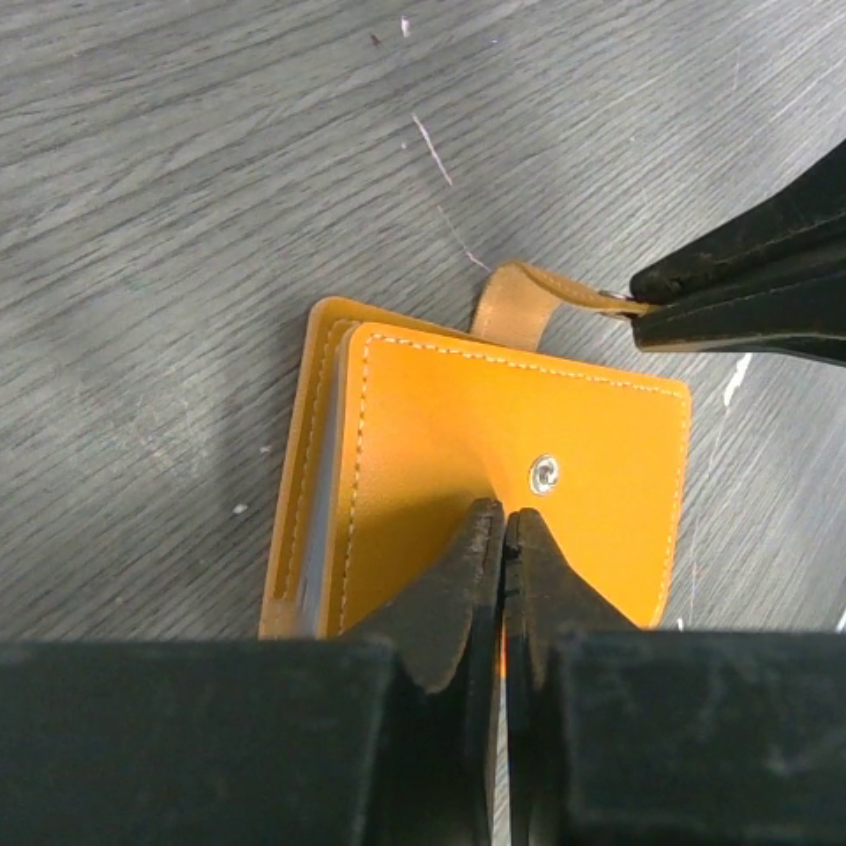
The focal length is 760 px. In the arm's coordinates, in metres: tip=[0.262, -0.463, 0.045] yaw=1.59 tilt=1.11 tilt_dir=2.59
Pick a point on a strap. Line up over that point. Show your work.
Strap: at (526, 291)
Where the gripper would land: (415, 508)
Gap right in the image ≈ 0.031 m
Gap up in the image ≈ 0.050 m
Image right, in the arm's axes = (cos(yaw), sin(yaw)) = (cos(1.59), sin(1.59)) = (-0.019, 1.000)
Image up, in the arm's axes = (-sin(yaw), cos(yaw)) = (-1.000, -0.019)
Move = gap right × image right + gap up × image up = 0.031 × (-0.019, 1.000) + 0.050 × (-1.000, -0.019) = (-0.051, 0.030) m
Target = tip + move = (0.262, -0.463) + (-0.051, 0.030) = (0.211, -0.433) m
Length of the move = √((-0.051)² + 0.030²) = 0.059 m
Already lined up (within 0.02 m)? 0.059 ≥ 0.02, so no
